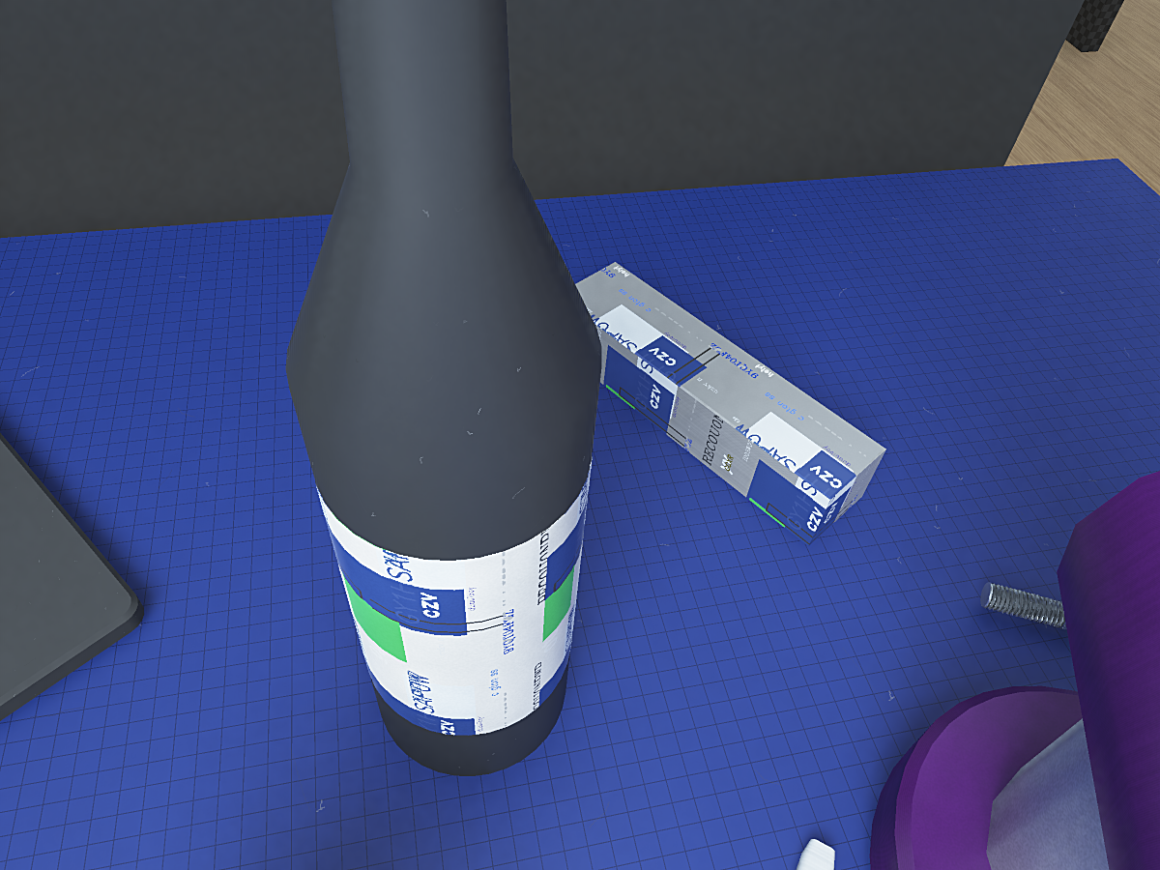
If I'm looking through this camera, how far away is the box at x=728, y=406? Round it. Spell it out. forty-one centimetres
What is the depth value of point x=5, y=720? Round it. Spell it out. thirty-three centimetres
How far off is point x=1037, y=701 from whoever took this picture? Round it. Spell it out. thirty-two centimetres
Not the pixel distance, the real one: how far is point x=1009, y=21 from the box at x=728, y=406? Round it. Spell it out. fifty centimetres
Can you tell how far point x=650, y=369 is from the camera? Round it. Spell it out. forty-three centimetres
